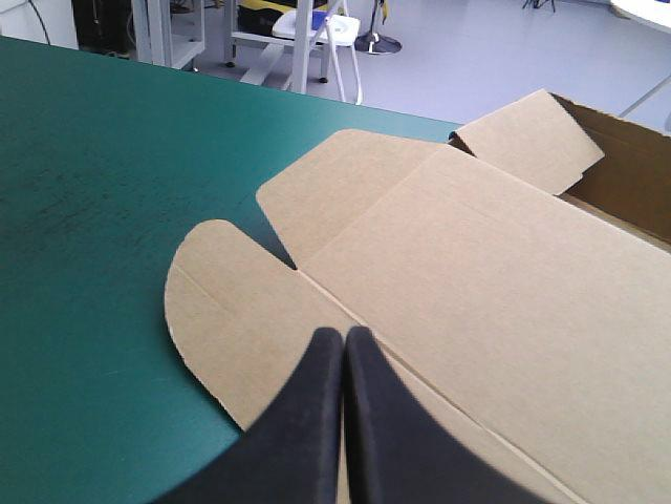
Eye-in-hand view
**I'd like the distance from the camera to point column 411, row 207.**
0.411m

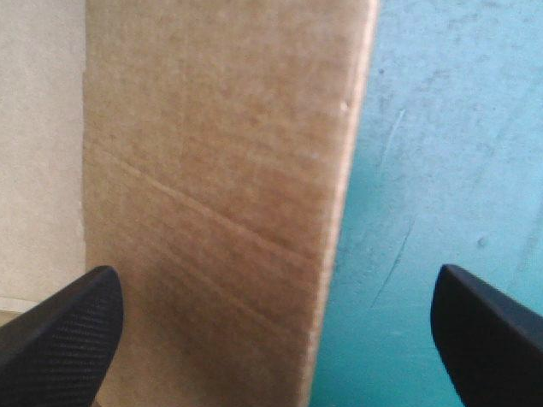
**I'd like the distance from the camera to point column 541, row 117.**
0.174m

